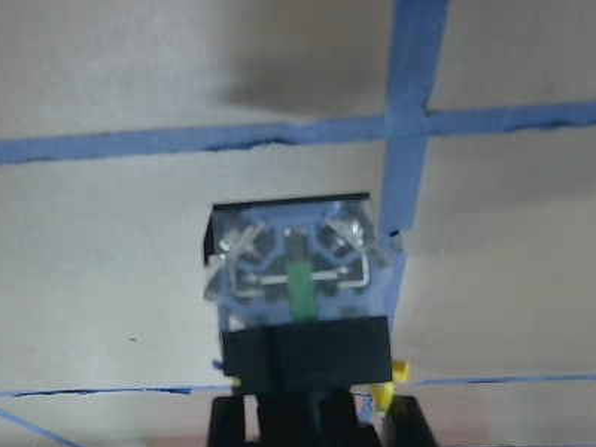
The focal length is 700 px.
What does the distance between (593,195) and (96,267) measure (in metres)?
0.158

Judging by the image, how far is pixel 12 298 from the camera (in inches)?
10.32

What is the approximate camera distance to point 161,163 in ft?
0.586

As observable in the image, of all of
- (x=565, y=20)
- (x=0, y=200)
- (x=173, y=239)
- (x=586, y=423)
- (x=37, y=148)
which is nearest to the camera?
(x=565, y=20)

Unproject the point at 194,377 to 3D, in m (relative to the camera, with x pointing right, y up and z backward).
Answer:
(-0.056, -0.083, -0.370)

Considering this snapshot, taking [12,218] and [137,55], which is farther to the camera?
[12,218]

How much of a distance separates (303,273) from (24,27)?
0.238ft

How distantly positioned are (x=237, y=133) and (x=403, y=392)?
269 mm

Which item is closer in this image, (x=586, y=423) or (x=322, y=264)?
(x=322, y=264)

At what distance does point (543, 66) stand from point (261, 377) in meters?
0.086

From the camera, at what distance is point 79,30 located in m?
0.136

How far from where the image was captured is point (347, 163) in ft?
0.590

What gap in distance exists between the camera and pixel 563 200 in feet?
0.650

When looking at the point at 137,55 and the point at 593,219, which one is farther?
the point at 593,219

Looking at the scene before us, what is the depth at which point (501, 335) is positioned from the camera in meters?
0.307

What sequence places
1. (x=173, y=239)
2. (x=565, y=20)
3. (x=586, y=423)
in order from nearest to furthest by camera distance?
1. (x=565, y=20)
2. (x=173, y=239)
3. (x=586, y=423)

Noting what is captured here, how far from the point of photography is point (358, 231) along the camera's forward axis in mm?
144

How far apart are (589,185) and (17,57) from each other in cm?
14.6

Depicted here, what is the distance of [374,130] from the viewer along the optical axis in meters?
0.167

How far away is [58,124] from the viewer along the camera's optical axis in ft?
0.535

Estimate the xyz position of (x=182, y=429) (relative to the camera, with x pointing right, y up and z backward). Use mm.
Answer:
(-84, -150, -498)

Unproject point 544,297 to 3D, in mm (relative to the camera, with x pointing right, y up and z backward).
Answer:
(93, -28, -266)

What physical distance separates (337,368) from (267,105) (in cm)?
6.1
